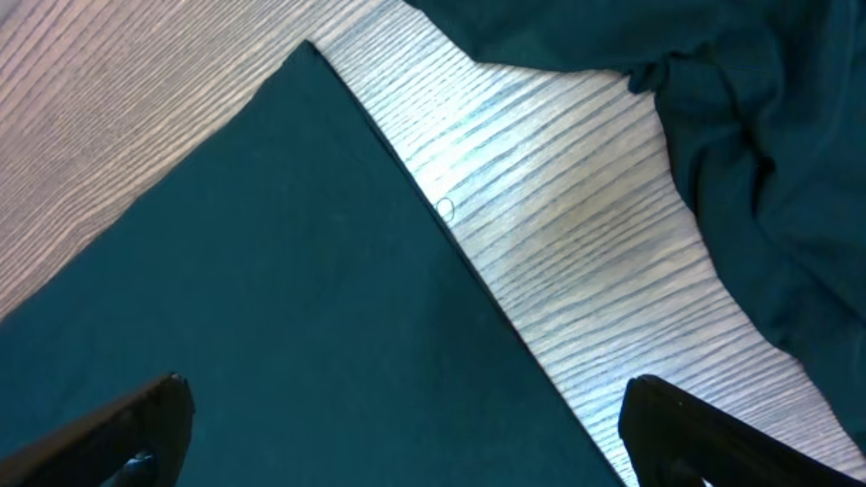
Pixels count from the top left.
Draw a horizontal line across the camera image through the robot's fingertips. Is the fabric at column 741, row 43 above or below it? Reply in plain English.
In the camera image, the fabric at column 741, row 43 is above the robot's fingertips.
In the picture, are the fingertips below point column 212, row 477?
No.
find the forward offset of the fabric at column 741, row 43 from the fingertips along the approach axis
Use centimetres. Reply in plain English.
Still 16.5 cm.
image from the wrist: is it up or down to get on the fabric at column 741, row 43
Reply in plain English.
That's a move up.
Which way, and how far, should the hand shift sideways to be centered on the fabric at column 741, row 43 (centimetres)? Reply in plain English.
Roughly 15.9 cm right for the fabric at column 741, row 43.
